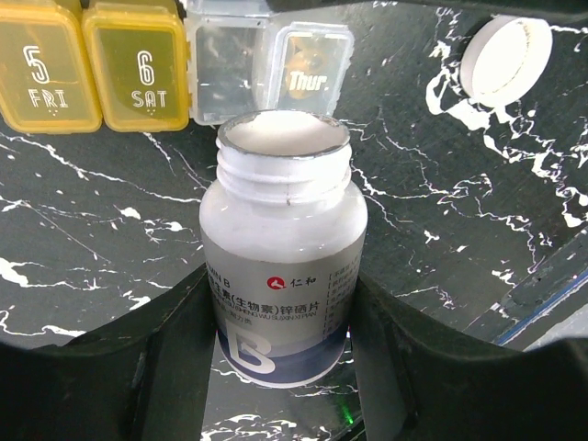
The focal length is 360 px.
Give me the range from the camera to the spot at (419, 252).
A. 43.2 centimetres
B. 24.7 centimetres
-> B. 24.7 centimetres
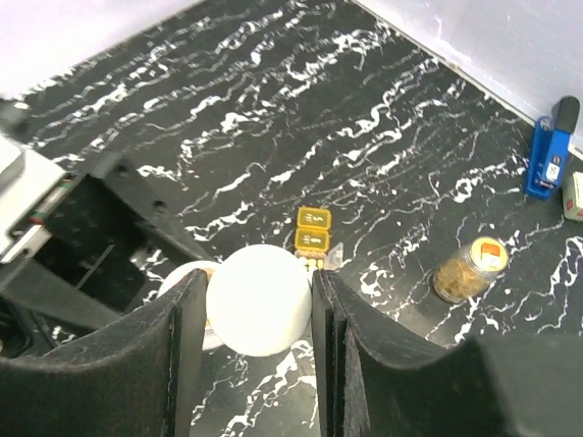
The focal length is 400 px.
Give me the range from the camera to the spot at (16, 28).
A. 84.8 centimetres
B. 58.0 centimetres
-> B. 58.0 centimetres
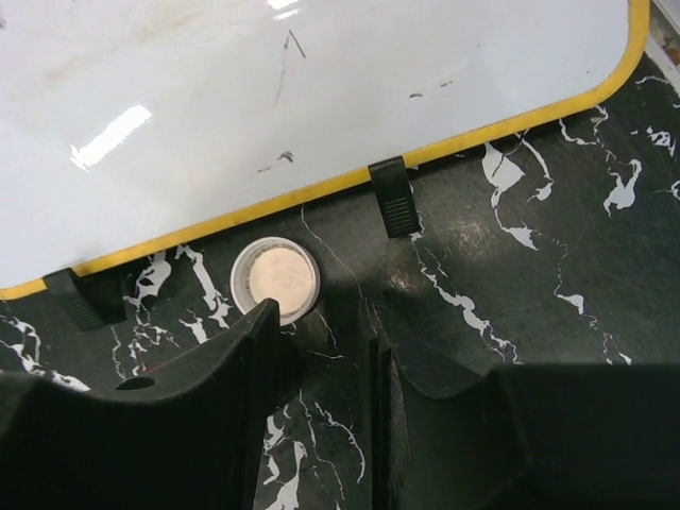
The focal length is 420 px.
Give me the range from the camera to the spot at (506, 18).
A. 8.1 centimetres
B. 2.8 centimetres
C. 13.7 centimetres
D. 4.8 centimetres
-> C. 13.7 centimetres
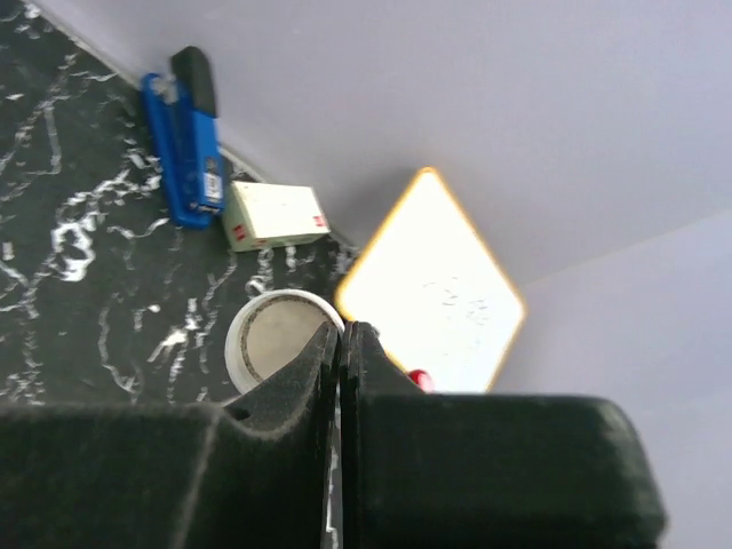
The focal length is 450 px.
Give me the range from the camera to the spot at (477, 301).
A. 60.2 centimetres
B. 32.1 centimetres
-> A. 60.2 centimetres
